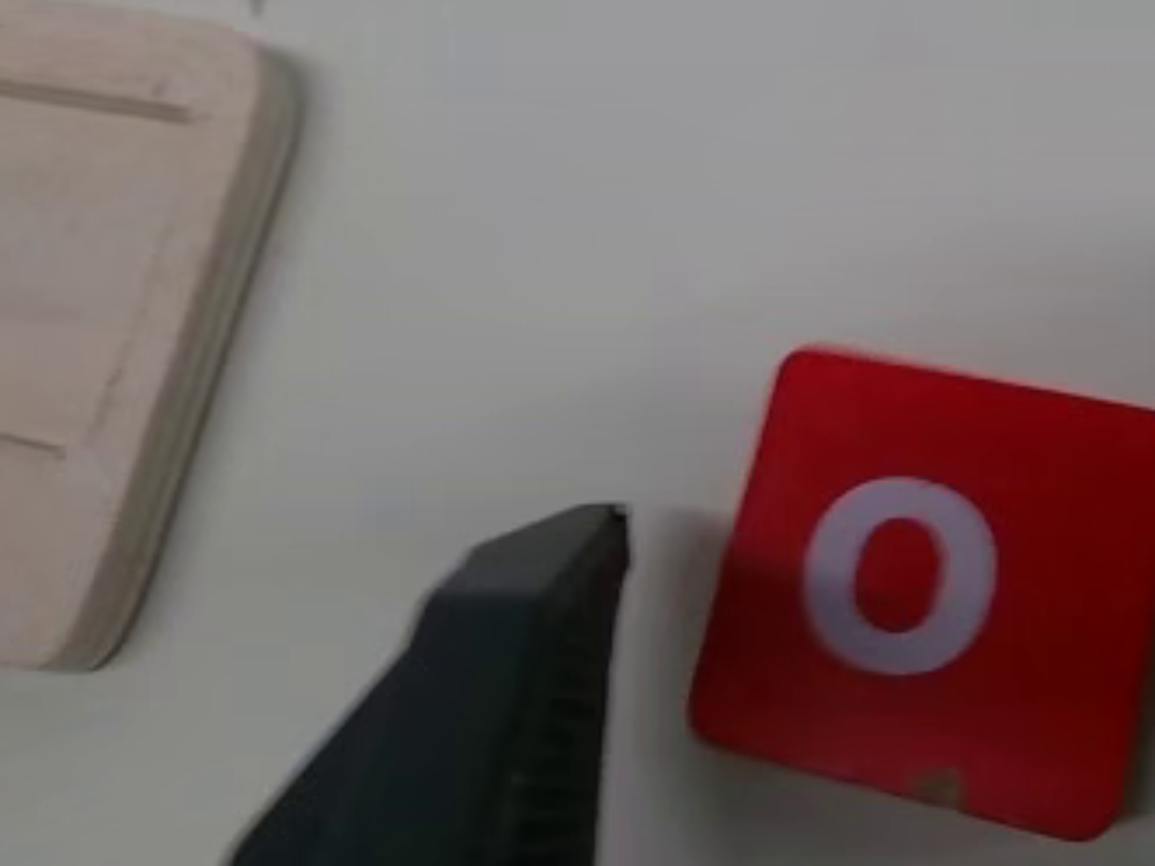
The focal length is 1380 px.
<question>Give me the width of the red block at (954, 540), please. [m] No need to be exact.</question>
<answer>Somewhere near 0.03 meters.</answer>
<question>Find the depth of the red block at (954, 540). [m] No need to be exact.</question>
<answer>About 0.10 meters.</answer>
